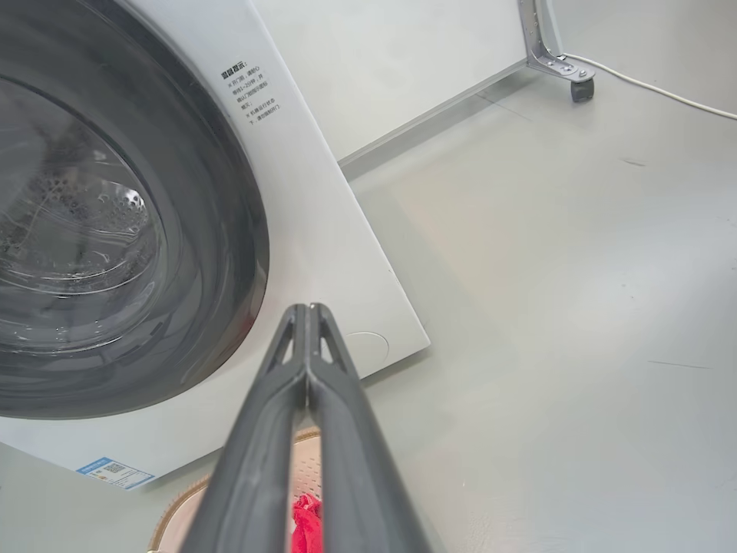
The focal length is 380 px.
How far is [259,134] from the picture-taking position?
0.348m

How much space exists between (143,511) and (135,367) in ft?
1.326

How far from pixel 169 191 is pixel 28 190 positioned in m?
0.166

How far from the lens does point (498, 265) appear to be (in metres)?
0.722

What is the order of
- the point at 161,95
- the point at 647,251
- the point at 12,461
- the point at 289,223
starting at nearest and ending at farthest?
1. the point at 161,95
2. the point at 289,223
3. the point at 647,251
4. the point at 12,461

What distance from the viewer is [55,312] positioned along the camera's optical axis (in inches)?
15.90

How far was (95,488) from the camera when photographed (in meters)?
0.704

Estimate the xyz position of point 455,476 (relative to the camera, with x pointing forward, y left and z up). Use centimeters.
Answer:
(48.9, -11.4, -26.2)

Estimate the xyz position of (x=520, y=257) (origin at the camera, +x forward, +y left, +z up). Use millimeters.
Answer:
(714, -267, 32)

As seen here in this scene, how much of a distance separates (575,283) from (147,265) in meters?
0.615

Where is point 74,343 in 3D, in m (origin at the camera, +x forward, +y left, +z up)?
(0.408, 0.354, -0.080)

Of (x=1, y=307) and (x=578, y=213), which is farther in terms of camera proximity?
(x=578, y=213)

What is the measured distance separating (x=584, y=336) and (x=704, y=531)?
254 millimetres

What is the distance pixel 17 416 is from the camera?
41.0cm

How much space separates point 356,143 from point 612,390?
0.846m

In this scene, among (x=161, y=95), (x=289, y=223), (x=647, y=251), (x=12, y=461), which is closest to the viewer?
(x=161, y=95)

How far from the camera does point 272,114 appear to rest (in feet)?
1.123

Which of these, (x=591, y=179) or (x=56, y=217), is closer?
(x=56, y=217)

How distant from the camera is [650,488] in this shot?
0.407 meters

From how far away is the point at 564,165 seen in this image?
0.831 meters

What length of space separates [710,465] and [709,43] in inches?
36.63

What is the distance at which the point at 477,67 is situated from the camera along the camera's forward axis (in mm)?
1014

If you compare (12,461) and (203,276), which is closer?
(203,276)
